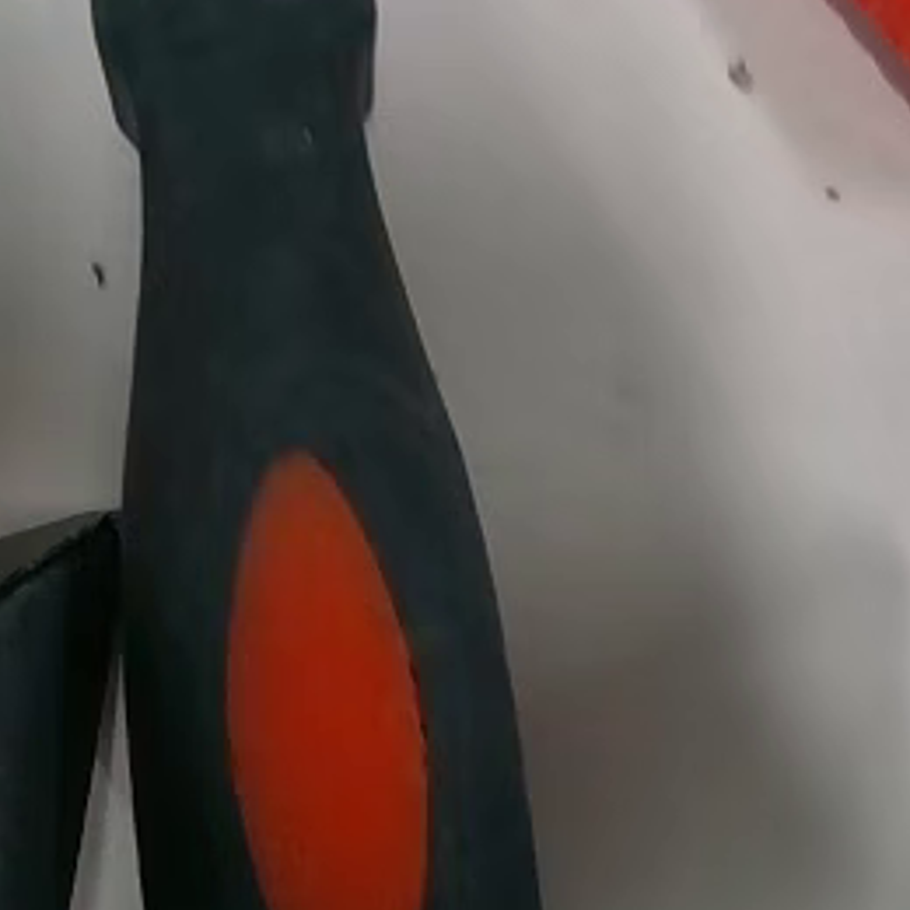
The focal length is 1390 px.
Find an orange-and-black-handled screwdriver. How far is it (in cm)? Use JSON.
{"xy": [330, 817], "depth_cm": 8.1}
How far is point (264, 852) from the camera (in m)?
0.08
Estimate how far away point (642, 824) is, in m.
0.10
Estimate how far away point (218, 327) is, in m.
0.09
